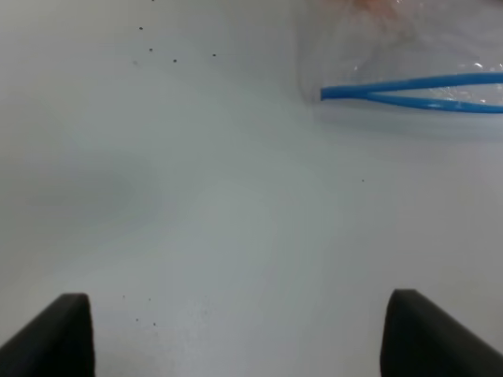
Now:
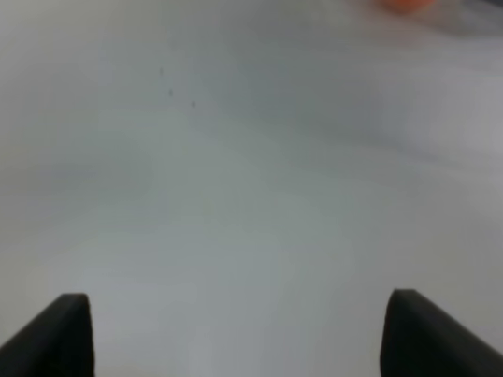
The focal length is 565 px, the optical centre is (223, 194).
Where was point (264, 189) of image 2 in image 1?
[249, 139]
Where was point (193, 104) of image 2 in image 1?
[175, 57]
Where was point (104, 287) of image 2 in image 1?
[82, 236]
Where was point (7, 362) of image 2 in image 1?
on the gripper
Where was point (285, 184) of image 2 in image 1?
[272, 134]
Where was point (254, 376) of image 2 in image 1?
[241, 321]
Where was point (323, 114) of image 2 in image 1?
[311, 66]
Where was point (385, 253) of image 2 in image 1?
[376, 200]
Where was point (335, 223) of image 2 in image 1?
[323, 170]
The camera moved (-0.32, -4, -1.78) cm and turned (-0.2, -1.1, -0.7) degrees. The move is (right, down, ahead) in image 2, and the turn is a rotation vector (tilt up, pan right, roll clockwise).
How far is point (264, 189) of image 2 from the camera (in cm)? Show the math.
Match in image 1: (249, 139)
Lens distortion: small
With the camera's turn undone = (249, 139) rotated by (0.2, 1.1, 0.7) degrees = (261, 137)
Shift in y = 137 − 189 = -52 px
Pixels from centre = 137 − 194 = -57 px
Depth = (focal length × move down − pixels from centre × move ahead) / shift = (565 × (-4) − (-57) × (-1.78)) / (-52) = (-2260 − 101.46) / (-52) = -2361.46 / (-52) = 45.4 cm
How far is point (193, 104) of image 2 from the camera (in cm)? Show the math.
Match in image 1: (175, 57)
Lens distortion: small
With the camera's turn undone = (175, 57) rotated by (0.2, 1.1, 0.7) degrees = (188, 55)
Shift in y = 55 − 104 = -49 px
Pixels from centre = 55 − 194 = -139 px
Depth = (focal length × move down − pixels from centre × move ahead) / shift = (565 × (-4) − (-139) × (-1.78)) / (-49) = (-2260 − 247.42) / (-49) = -2507.42 / (-49) = 51.2 cm
